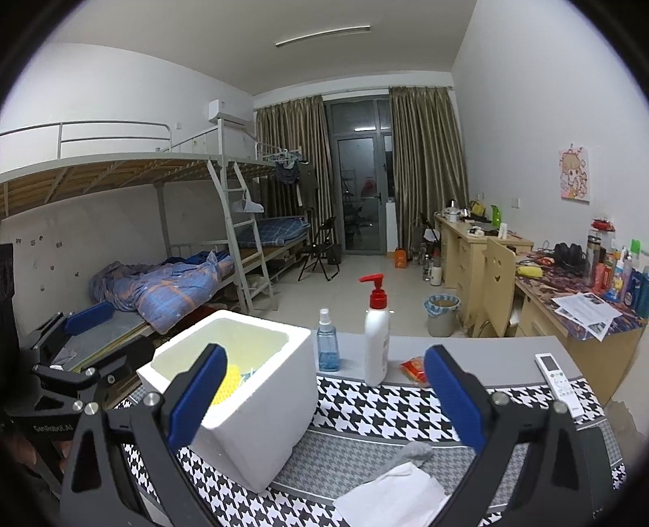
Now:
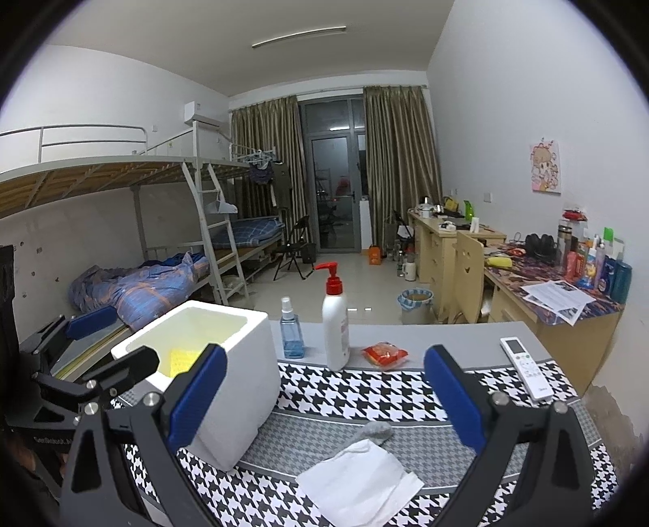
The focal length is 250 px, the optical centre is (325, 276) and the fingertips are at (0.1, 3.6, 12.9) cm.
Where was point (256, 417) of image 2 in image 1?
[291, 436]
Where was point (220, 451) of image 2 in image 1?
[250, 471]
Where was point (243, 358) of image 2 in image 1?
[283, 378]
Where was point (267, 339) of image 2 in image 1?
[308, 357]
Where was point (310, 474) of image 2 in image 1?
[349, 498]
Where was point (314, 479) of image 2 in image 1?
[352, 503]
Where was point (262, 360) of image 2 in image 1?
[302, 378]
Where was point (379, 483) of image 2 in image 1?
[419, 507]
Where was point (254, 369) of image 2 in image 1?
[293, 389]
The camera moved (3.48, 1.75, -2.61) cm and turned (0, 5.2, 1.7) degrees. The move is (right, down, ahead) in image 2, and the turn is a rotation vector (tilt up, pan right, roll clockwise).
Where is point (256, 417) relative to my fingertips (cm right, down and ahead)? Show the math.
Match in image 1: (291, 436)
Lens distortion: too large to triangulate
Depth by eye ≈ 30.3 cm
Right of the camera ≈ -9.8 cm
Down from the camera ≈ 20.1 cm
Offset = (right, down, depth) − fingertips = (-9.8, 20.1, 30.3) − (0.1, 3.6, 12.9) = (-9.9, 16.5, 17.4) cm
Between the fingers? no
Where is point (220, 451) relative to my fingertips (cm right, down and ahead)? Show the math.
Match in image 1: (250, 471)
Lens distortion: too large to triangulate
Depth by eye ≈ 22.3 cm
Right of the camera ≈ -12.5 cm
Down from the camera ≈ 20.9 cm
Offset = (right, down, depth) − fingertips = (-12.5, 20.9, 22.3) − (0.1, 3.6, 12.9) = (-12.6, 17.3, 9.4) cm
Between the fingers? no
